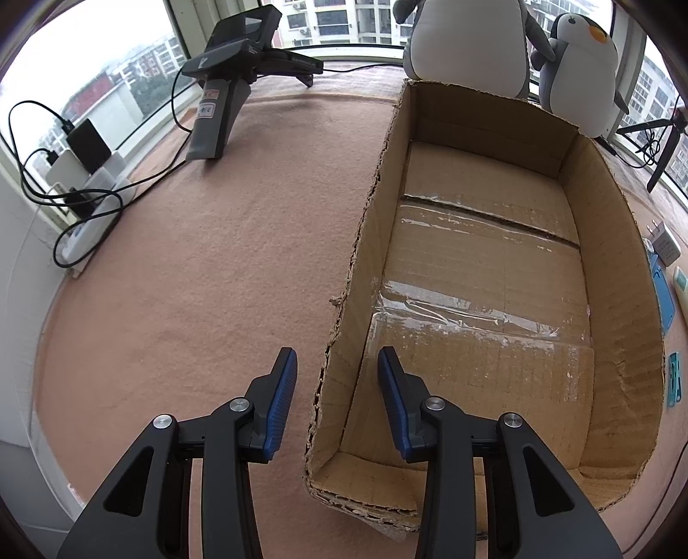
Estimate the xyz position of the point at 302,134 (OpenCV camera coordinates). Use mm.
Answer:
(-39, -146, 224)

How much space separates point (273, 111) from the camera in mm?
254

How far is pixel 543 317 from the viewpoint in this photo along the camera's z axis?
0.407 feet

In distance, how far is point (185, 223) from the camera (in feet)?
0.634

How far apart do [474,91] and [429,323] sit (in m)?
0.166

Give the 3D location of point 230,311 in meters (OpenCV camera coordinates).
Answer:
(-0.070, 0.017, 0.154)

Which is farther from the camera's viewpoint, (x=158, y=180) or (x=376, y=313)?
(x=158, y=180)

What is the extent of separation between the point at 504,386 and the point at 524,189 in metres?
0.154

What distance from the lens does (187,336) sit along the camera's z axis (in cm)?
15.0

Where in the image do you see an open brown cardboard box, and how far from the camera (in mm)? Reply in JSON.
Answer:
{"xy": [481, 275], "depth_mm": 140}

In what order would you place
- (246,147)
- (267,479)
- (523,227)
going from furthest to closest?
(246,147) > (523,227) > (267,479)

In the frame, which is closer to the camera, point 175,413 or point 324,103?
point 175,413

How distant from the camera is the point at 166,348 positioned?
147mm

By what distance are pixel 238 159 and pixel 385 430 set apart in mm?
252

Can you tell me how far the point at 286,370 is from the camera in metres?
0.098

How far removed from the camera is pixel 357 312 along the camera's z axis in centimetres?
10.9

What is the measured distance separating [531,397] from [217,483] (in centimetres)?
14.9

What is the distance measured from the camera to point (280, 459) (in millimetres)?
116
